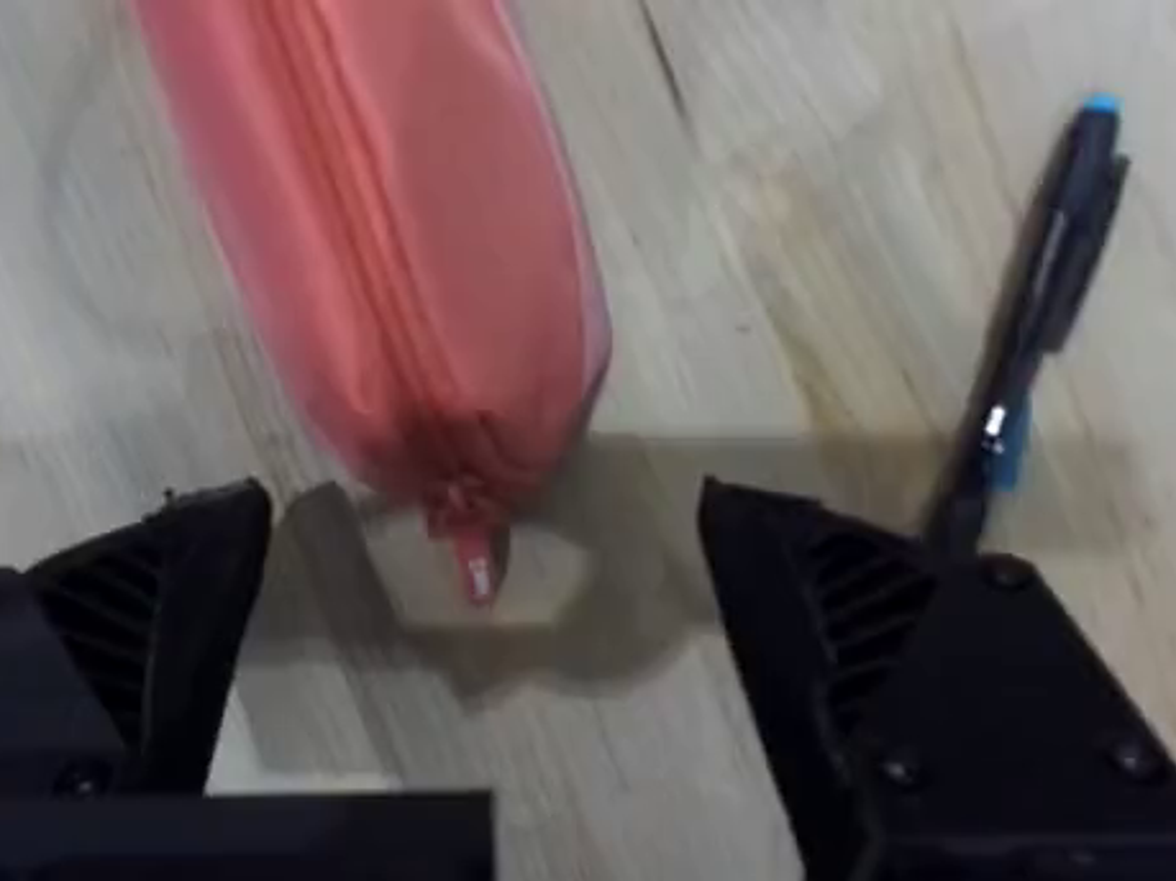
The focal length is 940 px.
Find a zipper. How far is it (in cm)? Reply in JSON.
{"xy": [465, 513], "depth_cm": 20.7}
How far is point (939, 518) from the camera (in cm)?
22.6
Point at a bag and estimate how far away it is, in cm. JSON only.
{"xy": [370, 137], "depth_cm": 16.1}
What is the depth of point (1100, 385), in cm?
22.4
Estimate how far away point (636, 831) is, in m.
0.243
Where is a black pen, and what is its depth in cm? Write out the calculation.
Position in the image: (1074, 208)
Opposite edges: (1003, 315), (1066, 336)
Apparent span = sqrt((1066 - 1003)**2 + (336 - 315)**2) = 66 px
Actual span ~ 1.5 cm
Distance = focal length * actual span / apparent span = 940 * 1.5 / 66 = 21.4 cm
